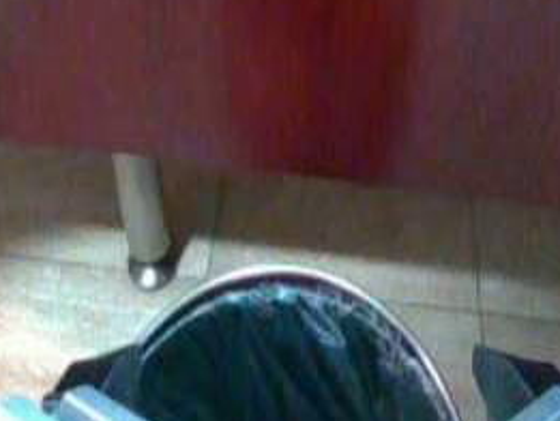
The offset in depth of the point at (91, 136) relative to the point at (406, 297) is -0.166 metres.
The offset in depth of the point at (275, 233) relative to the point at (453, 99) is 0.272 metres.
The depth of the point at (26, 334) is 0.779 metres.
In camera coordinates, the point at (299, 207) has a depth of 0.837 metres.
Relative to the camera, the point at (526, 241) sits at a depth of 0.820 metres.
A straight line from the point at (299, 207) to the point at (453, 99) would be 0.313 metres long.
